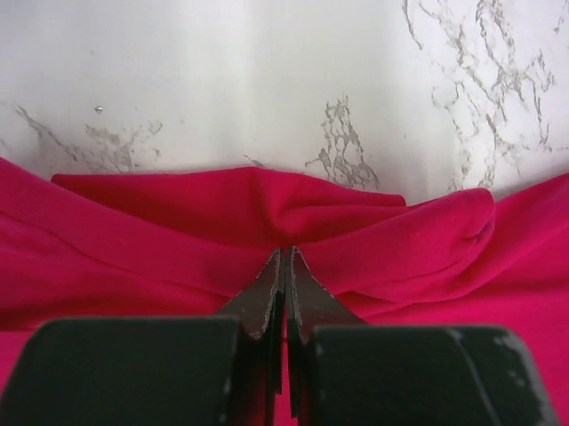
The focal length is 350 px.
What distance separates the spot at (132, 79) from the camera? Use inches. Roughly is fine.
6 inches
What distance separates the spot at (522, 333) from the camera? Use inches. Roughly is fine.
8 inches
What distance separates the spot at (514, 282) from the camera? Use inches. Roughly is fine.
7 inches
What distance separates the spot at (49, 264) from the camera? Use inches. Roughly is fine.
6 inches
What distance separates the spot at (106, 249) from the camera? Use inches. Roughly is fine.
6 inches
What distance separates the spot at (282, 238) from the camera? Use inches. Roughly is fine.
7 inches
